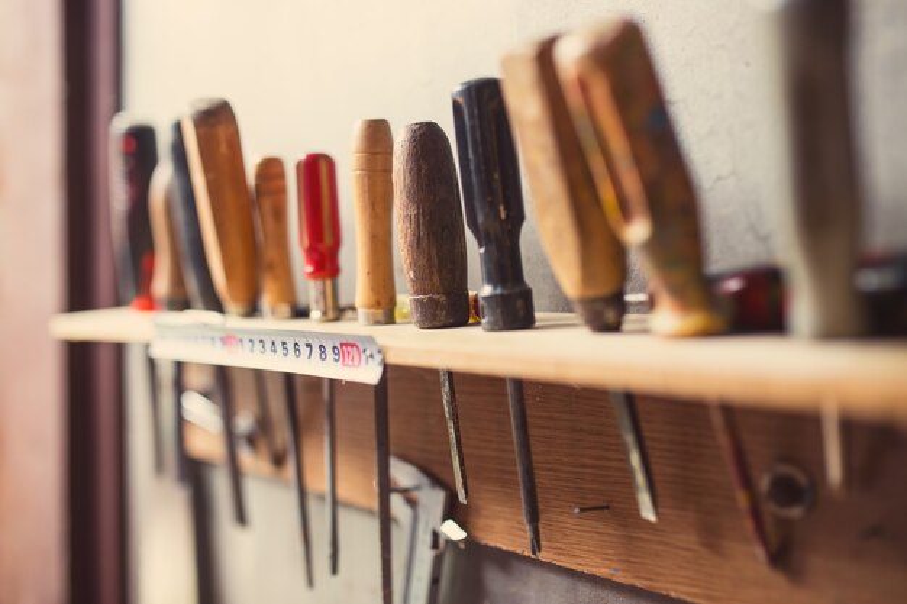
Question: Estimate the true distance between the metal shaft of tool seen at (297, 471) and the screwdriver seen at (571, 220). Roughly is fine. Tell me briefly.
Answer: About 34 cm apart.

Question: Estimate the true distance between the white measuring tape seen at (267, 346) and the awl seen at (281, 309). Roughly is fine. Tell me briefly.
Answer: About 6 cm apart.

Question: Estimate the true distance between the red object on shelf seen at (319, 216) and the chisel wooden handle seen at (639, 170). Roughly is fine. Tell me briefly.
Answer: About 24 cm apart.

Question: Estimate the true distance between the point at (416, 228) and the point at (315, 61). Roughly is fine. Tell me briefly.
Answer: About 25 cm apart.

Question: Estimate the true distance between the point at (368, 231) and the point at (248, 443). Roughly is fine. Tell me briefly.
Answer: About 27 cm apart.

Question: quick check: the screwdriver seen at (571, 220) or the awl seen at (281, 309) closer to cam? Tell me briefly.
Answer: The screwdriver, by the look of it.

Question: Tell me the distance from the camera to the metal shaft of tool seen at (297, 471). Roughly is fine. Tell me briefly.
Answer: About 84 cm from the camera.

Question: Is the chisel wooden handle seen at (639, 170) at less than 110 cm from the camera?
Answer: Yes.

